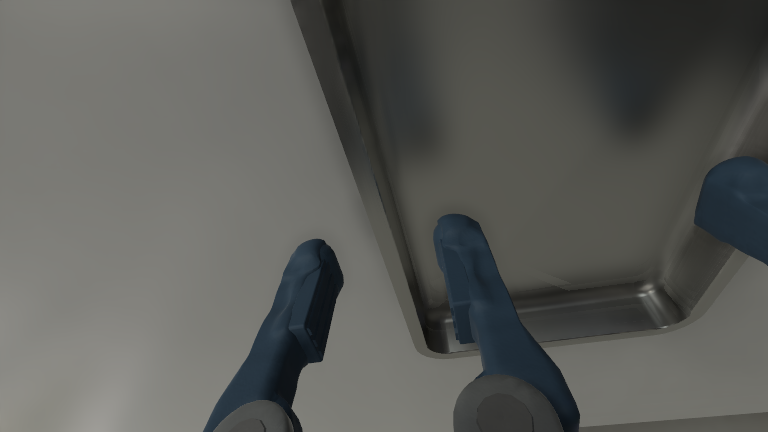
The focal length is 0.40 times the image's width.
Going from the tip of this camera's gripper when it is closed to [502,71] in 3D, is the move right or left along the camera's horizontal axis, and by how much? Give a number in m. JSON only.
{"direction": "right", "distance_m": 0.039}

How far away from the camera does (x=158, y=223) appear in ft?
0.51

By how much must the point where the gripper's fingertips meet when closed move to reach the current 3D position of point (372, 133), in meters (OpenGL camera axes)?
(-0.005, 0.044, 0.005)

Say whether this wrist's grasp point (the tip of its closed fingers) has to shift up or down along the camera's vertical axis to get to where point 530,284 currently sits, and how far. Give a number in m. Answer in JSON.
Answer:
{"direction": "down", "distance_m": 0.025}

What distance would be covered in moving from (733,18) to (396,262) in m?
0.13

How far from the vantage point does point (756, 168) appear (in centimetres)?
9.2

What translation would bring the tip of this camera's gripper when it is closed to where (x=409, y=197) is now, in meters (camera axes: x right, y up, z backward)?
(0.010, 0.022, -0.022)

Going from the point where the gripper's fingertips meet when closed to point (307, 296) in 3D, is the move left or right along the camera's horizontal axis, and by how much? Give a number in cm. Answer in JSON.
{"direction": "left", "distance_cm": 2.4}

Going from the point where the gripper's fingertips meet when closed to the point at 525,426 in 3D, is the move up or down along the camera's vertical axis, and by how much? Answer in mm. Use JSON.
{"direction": "down", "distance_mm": 21}

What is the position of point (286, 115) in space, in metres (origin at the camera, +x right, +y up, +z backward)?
(-0.037, 0.038, -0.121)

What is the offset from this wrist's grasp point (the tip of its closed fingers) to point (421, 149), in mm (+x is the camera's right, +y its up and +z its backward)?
(14, 40, -6)

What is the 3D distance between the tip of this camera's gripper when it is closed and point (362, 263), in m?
0.06

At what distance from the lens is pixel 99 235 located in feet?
0.53

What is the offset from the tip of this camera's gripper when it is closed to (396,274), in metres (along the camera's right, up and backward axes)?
(0.004, -0.011, -0.018)

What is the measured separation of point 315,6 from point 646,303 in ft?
0.72

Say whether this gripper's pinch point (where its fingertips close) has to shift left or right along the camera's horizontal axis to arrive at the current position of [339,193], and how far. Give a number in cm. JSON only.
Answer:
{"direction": "left", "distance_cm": 2.1}

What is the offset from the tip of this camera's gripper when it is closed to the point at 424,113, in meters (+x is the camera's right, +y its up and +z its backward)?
(0.014, 0.052, 0.004)

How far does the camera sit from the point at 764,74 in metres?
0.11

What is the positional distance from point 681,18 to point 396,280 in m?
0.13

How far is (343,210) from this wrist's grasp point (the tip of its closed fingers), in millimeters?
40
